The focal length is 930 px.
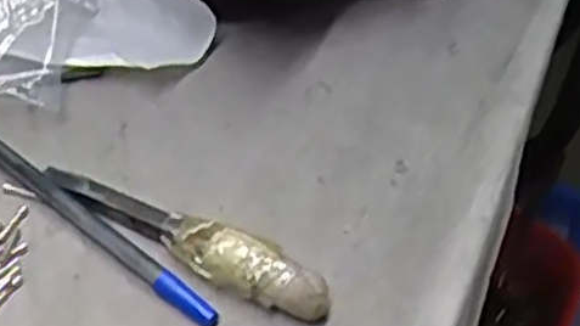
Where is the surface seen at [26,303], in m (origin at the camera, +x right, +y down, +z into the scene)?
(-0.089, 0.048, 0.309)

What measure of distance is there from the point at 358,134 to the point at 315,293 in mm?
87

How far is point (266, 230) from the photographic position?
0.33 meters

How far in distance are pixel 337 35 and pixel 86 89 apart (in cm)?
10.9

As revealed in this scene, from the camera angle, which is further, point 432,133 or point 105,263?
point 432,133

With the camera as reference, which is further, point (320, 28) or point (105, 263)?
point (320, 28)

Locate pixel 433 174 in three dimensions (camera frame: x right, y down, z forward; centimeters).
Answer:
(5.4, 0.4, 35.6)

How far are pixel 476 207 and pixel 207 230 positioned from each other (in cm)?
10.1

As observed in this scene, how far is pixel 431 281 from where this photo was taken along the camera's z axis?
324mm

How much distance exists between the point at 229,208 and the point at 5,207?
8.2cm

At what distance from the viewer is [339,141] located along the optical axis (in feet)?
1.20

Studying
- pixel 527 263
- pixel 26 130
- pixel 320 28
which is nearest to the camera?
pixel 26 130

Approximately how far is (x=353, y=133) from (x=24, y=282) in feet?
0.46

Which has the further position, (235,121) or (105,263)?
(235,121)

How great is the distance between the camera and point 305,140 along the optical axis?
0.36 metres

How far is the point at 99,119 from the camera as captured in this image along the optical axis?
0.36 metres

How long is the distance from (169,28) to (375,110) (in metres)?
0.09

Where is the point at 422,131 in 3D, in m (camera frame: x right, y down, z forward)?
(0.052, -0.012, 0.370)

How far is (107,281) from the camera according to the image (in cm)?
31.6

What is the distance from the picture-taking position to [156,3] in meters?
0.39

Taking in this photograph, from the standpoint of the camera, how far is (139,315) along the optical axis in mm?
309

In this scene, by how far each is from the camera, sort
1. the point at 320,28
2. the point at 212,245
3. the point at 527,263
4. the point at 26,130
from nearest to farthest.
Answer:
1. the point at 212,245
2. the point at 26,130
3. the point at 320,28
4. the point at 527,263

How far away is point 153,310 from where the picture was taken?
31.0cm
